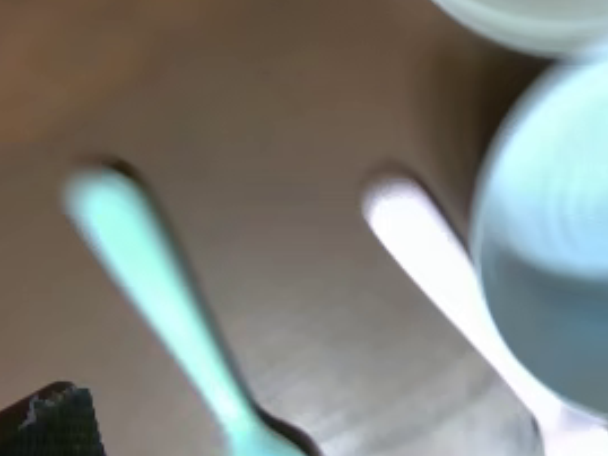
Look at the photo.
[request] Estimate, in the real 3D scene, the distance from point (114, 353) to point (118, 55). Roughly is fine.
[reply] 11 cm
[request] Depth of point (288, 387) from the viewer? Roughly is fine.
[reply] 28 cm
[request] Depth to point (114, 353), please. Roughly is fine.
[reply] 28 cm
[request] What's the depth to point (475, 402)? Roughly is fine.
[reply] 27 cm
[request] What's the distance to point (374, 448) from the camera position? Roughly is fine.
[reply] 28 cm
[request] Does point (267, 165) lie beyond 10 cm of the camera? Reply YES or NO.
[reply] YES
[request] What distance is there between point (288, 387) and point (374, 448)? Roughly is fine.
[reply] 4 cm
